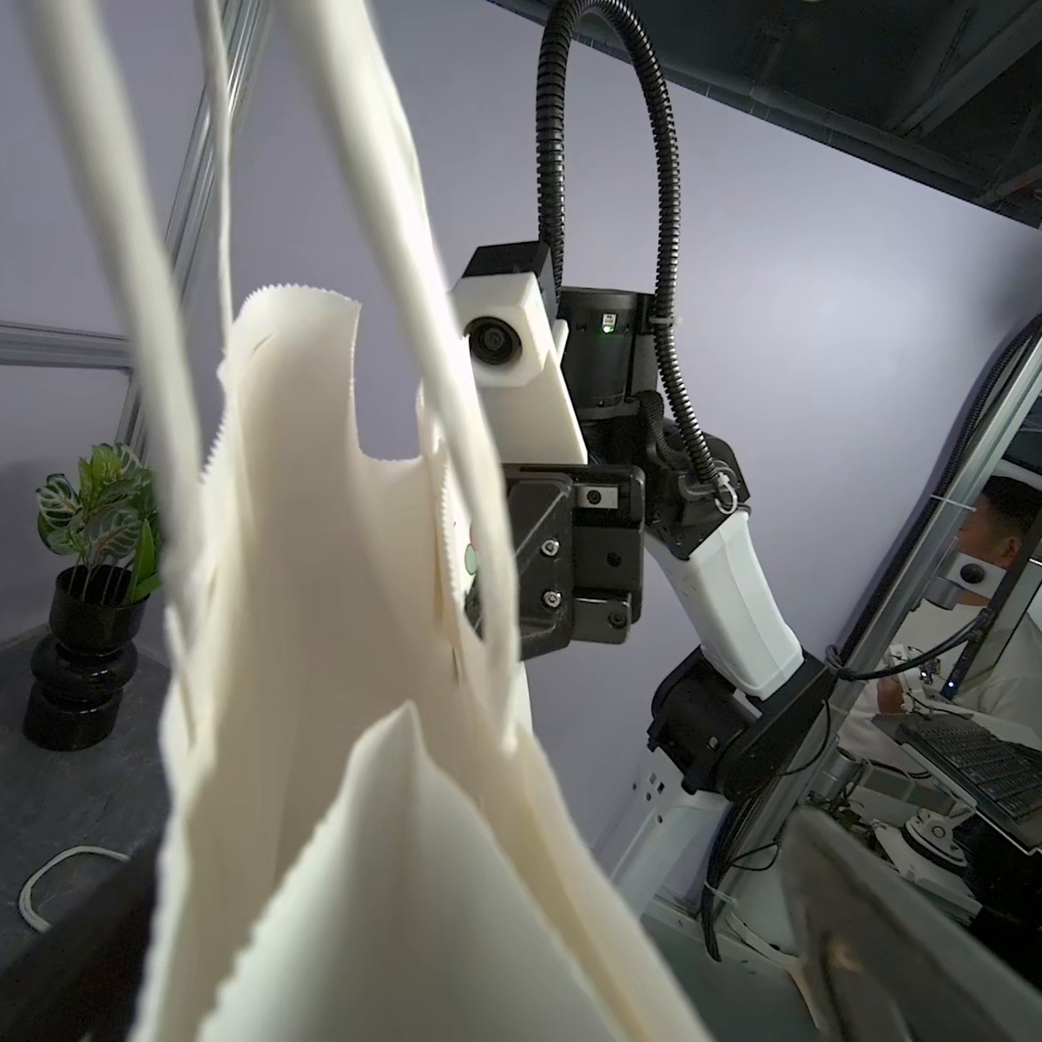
Based on the photo, the length of the black vase near (87, 653) is estimated at 19.3 cm.
From the lens, the plant near (98, 523) is about 63.7 cm away.
Seen from the camera, the black vase near (87, 653) lies at a depth of 64.4 cm.
